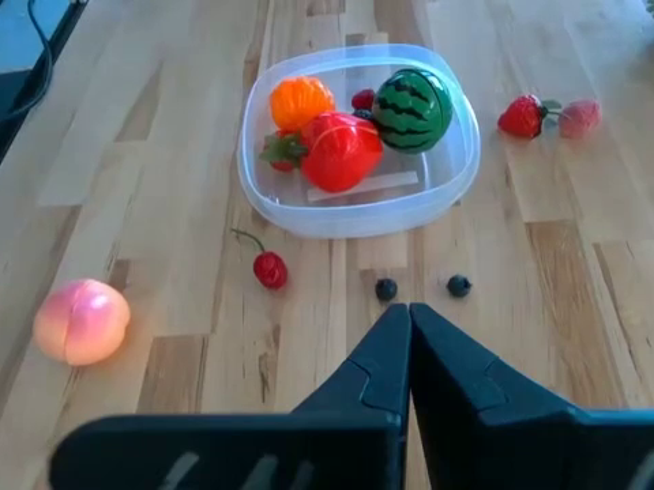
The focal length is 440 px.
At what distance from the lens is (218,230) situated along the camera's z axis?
1.161 feet

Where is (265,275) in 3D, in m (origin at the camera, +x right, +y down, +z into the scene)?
(-0.042, 0.021, 0.311)

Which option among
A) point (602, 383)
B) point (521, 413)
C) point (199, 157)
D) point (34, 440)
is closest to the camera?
point (521, 413)

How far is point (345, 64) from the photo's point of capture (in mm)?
440

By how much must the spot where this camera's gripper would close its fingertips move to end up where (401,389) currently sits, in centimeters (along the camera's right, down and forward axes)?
(-1.1, 0.2, -4.3)

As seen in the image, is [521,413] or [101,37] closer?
[521,413]

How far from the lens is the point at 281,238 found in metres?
0.34

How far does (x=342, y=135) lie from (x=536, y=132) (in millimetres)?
169

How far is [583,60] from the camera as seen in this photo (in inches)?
15.84

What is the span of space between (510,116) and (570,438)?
1.202ft

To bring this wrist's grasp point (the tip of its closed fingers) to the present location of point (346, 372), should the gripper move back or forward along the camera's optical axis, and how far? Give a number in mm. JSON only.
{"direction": "back", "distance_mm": 37}

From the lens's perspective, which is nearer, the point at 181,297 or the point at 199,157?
the point at 181,297

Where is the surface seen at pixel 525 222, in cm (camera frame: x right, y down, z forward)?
(14.7, -1.7, 31.5)

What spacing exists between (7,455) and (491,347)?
11.84 inches

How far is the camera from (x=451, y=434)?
2.64 inches

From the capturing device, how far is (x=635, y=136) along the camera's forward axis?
0.34 m

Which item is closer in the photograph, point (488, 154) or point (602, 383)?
point (602, 383)

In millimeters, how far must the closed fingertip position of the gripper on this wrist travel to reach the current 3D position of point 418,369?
22

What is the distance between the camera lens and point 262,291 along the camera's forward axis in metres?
0.32

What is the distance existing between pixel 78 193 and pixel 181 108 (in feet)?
0.40

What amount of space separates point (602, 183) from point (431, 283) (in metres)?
0.16

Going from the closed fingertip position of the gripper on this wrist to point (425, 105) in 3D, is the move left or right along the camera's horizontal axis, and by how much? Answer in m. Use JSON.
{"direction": "right", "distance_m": 0.049}

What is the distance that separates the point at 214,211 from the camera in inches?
14.37

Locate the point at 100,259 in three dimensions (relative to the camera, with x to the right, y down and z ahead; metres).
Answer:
(-0.172, 0.011, 0.356)

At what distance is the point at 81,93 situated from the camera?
477 millimetres

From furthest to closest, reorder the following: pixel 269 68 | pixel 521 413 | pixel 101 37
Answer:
pixel 101 37 > pixel 269 68 > pixel 521 413

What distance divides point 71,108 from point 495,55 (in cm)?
42.6
